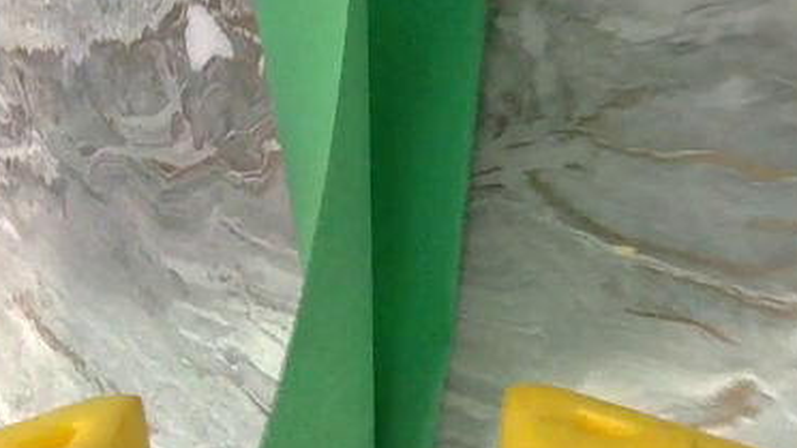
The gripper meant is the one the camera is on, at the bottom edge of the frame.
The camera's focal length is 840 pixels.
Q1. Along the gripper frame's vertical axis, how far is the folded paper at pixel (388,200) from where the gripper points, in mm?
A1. down by 24

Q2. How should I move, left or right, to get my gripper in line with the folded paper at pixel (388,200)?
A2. right

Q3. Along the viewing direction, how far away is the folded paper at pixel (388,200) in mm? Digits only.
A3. 184

